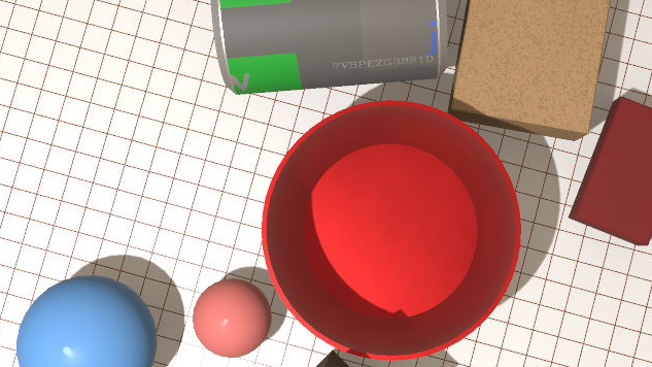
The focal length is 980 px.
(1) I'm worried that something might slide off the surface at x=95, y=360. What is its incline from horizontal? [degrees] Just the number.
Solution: 23
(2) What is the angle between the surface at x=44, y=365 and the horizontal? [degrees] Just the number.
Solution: 23
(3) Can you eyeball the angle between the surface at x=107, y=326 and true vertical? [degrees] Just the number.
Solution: 54
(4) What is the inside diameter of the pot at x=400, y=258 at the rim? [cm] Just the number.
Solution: 11.8
